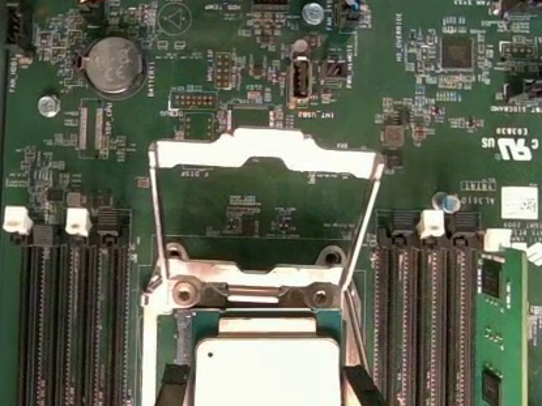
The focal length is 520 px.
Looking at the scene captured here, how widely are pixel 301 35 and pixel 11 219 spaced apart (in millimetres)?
117

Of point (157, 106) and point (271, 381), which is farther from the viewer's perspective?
point (157, 106)

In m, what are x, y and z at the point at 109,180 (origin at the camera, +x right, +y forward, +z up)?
(-0.058, 0.181, 0.008)

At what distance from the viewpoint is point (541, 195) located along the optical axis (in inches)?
7.46

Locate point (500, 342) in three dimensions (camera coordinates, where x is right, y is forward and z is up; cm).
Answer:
(7.1, 16.8, -4.3)

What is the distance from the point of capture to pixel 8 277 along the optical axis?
6.99 inches

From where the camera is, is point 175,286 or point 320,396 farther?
point 175,286

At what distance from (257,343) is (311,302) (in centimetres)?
3.6

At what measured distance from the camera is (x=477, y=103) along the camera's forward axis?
187 mm

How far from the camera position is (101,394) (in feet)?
0.590

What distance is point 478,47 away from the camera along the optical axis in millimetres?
187

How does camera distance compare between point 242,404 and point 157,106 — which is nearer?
point 242,404

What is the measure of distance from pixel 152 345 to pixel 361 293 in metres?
0.075

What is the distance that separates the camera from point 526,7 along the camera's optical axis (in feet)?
0.589

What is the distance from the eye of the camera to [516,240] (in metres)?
0.189

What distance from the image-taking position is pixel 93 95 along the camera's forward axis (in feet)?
0.590

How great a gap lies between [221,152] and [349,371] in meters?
0.073
